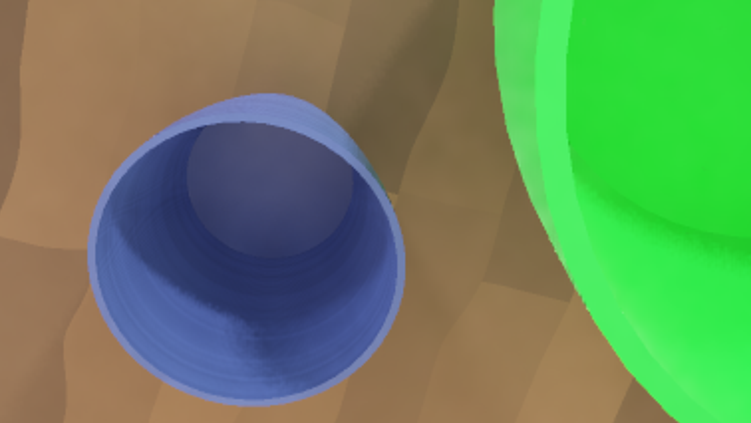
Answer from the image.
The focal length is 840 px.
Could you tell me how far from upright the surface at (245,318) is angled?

9°

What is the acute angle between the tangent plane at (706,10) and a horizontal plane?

0°

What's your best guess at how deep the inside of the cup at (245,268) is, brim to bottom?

5 centimetres

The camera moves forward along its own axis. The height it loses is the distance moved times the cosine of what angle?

21°

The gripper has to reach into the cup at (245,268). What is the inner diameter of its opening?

6 centimetres

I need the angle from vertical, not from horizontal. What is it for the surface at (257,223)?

90°

